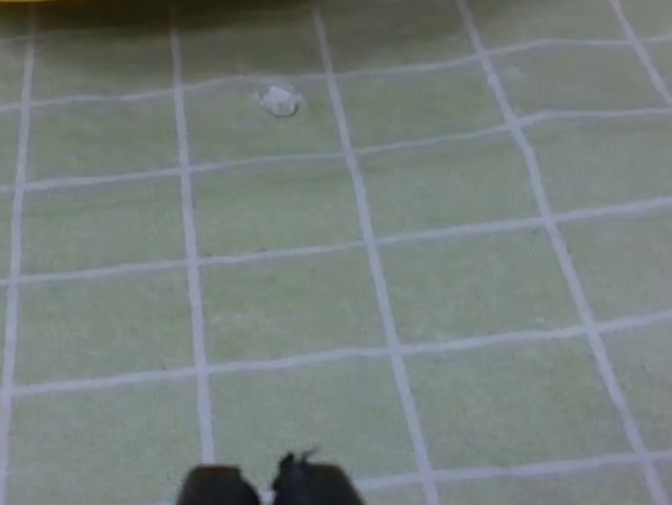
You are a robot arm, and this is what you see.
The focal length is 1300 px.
pixel (421, 342) distance from lens:
32.2 centimetres
3D dist pixel (359, 135) to pixel (421, 342):
8.4 centimetres
pixel (359, 135) depth value:
38.3 centimetres
lens-to-pixel (565, 0) distance:
43.1 centimetres
